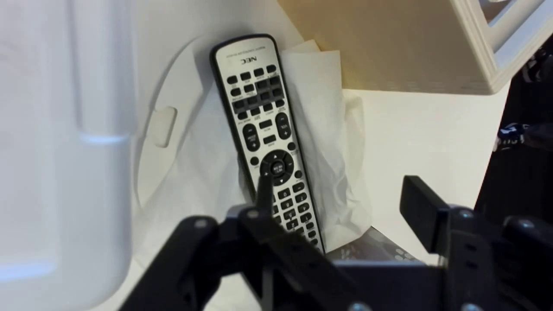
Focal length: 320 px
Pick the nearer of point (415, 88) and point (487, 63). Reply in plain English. Point (487, 63) is closer to the camera.
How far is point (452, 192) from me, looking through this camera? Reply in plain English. Roughly 37.5cm from the viewpoint.
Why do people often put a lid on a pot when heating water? A lid traps heat and steam, so the water boils sooner.
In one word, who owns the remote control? Unknown
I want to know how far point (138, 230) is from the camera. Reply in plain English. Somewhere near 24.1cm.
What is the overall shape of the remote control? Long with rounded ends
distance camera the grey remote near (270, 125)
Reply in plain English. Estimated at 24.1cm.
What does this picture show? A remote control lies on crumpled white material on a white surface, with a wooden-looking box, a pale translucent object and black gripper parts around it.
